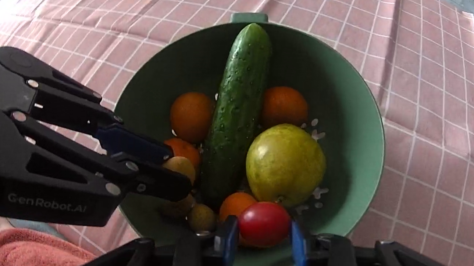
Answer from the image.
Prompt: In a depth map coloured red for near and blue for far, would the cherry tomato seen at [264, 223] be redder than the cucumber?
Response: yes

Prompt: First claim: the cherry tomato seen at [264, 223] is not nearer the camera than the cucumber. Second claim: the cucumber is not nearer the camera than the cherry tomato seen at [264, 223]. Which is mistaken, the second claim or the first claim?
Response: the first claim

